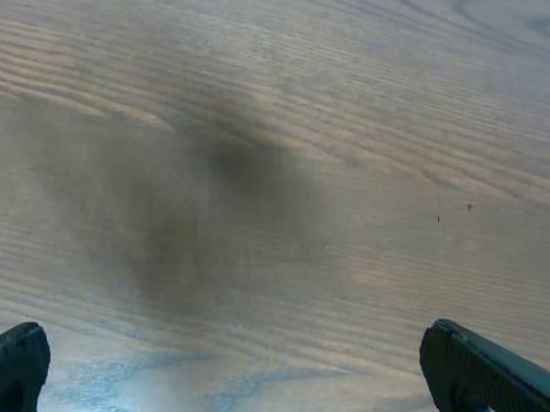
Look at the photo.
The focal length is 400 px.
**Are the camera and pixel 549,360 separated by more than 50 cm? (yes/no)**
no

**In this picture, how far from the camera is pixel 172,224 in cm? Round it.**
32 cm

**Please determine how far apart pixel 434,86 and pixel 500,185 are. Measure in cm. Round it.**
12 cm

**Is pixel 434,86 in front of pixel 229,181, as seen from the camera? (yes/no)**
no

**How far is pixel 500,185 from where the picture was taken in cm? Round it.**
42 cm

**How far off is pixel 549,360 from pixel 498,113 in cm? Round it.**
25 cm

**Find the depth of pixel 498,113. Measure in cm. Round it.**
45 cm

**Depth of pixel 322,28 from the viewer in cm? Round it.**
43 cm

